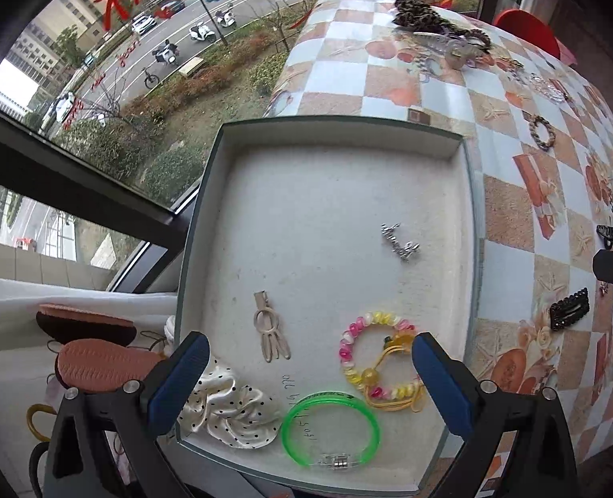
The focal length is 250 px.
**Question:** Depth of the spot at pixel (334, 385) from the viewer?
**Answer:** Seen from the camera, the spot at pixel (334, 385) lies at a depth of 16.8 cm.

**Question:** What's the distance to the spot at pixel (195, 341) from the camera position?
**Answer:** Relative to the camera, the spot at pixel (195, 341) sits at a depth of 9.0 cm.

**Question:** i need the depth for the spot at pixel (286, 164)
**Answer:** In camera coordinates, the spot at pixel (286, 164) has a depth of 21.6 cm.

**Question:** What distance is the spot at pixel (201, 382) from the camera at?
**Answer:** In camera coordinates, the spot at pixel (201, 382) has a depth of 13.8 cm.

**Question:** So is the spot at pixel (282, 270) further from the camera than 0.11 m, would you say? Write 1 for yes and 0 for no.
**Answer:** 1

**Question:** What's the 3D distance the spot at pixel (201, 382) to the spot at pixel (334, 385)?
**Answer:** In the real scene, the spot at pixel (201, 382) and the spot at pixel (334, 385) are separated by 9.9 cm, point to point.

